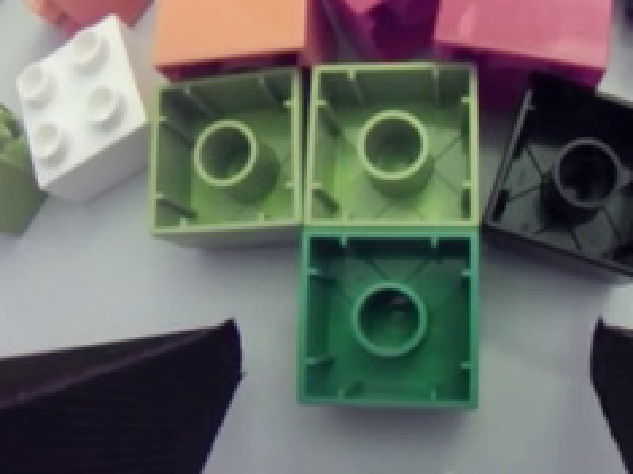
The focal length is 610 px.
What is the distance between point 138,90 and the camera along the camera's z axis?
0.13 meters

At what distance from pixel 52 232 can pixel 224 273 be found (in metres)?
0.05

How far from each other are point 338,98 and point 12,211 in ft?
0.29

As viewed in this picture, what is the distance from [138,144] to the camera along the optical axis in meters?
0.13

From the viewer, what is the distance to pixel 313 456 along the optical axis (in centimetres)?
12.7

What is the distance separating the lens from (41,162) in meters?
0.13

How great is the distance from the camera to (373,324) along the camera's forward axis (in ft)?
0.36

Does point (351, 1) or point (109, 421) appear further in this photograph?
point (351, 1)

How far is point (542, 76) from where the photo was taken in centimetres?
10.2

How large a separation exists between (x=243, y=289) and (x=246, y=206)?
21 millimetres

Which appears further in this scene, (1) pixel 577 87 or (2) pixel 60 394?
(1) pixel 577 87

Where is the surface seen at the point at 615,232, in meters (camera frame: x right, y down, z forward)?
(0.059, 0.000, 0.110)

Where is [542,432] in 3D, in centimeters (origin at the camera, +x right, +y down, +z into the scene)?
(4.6, 4.2, 11.7)

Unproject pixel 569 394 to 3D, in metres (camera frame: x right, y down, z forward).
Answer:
(0.052, 0.034, 0.117)

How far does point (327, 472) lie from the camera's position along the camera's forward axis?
126mm

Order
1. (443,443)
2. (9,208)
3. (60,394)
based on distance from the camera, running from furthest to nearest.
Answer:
(9,208)
(443,443)
(60,394)

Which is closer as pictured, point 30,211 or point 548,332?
point 548,332

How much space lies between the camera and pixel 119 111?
0.13 metres

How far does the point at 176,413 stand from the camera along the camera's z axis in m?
0.09

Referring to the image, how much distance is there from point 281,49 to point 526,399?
85 millimetres

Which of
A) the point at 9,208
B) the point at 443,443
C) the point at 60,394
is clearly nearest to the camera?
the point at 60,394

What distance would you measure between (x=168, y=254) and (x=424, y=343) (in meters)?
0.06

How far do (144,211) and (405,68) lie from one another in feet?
0.24
